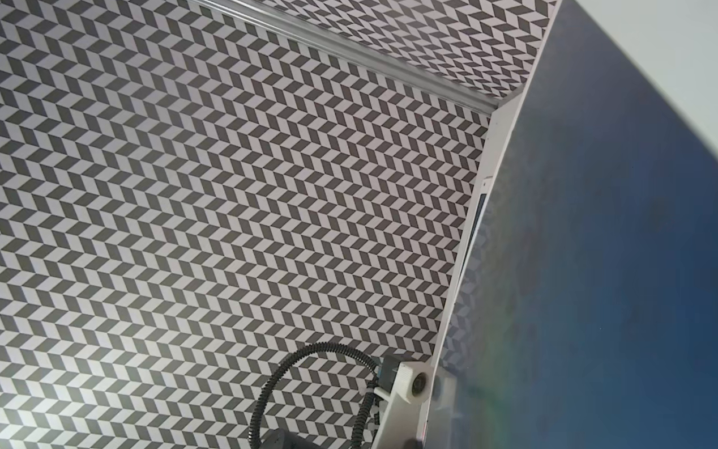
> Range to the spot at (638, 17)? Answer in a sentence.
The z-distance from the camera to the spot at (638, 17) is 0.063 meters.
> Distance of the spot at (156, 176) from the lens? Answer in a sentence.
From where the picture was taken, the spot at (156, 176) is about 0.772 meters away.
> What distance separates the spot at (375, 67) from the camera? Answer in a sentence.
The camera sees the spot at (375, 67) at a depth of 0.788 meters.
> How far is the spot at (638, 17) away from the spot at (269, 223)? Answer in a sentence.
The spot at (638, 17) and the spot at (269, 223) are 0.777 meters apart.
